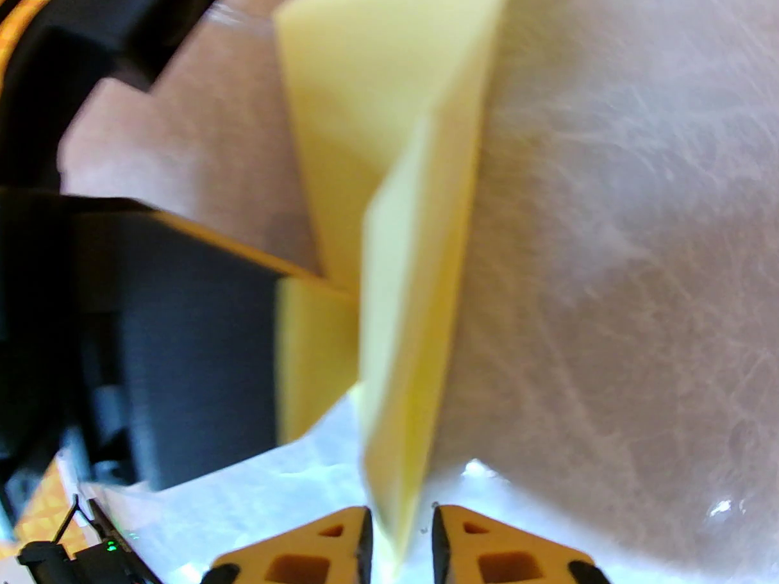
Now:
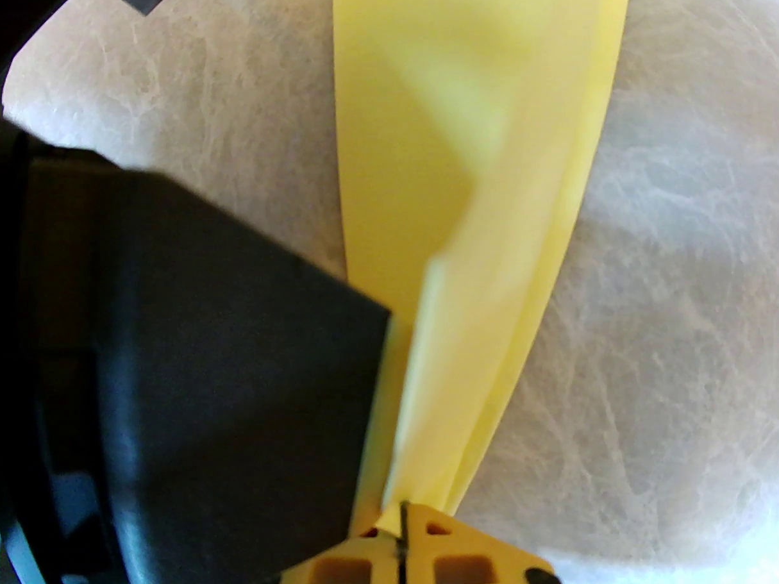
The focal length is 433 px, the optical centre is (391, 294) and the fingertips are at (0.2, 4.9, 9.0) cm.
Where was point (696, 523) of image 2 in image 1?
[682, 473]
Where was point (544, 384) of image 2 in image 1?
[487, 327]
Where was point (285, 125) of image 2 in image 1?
[284, 156]
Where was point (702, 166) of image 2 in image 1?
[605, 101]
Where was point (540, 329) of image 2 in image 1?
[476, 279]
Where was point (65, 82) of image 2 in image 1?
[130, 146]
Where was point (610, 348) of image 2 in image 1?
[542, 287]
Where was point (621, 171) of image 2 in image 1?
[523, 126]
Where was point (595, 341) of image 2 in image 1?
[526, 282]
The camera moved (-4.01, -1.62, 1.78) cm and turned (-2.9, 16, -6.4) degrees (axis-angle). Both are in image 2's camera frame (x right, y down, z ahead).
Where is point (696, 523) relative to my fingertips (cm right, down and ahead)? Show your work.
Same point in image 1: (682, 473)
Lens distortion: too large to triangulate
Depth ≈ 7.8 cm
Right of the camera ≈ 8.1 cm
Down from the camera ≈ 6.1 cm
Offset = (right, down, depth) − fingertips = (8.1, 6.1, 7.8) − (0.2, 4.9, 9.0) = (7.9, 1.2, -1.2) cm
Is that point where the fingertips would close? no
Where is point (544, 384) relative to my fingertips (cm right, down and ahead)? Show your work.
Same point in image 1: (487, 327)
Lens distortion: small
Corrected for the turn = (487, 327) rotated by (2.9, -16, 6.4) degrees = (362, 308)
Parallax in x = 362 − 544 = -182 px
Pixels from centre = 362 − 391 = -29 px
Depth = (focal length × move right − pixels from centre × move ahead) ÷ parallax = (433 × (-4.01) − (-29) × 1.78) ÷ (-182) = (-1736.33 − (-51.62)) ÷ (-182) = -1684.71 ÷ (-182) = 9.3 cm
Right of the camera ≈ 3.5 cm
Down from the camera ≈ 2.1 cm
Offset = (right, down, depth) − fingertips = (3.5, 2.1, 9.3) − (0.2, 4.9, 9.0) = (3.3, -2.8, 0.3) cm
Is that point where the fingertips would close? no
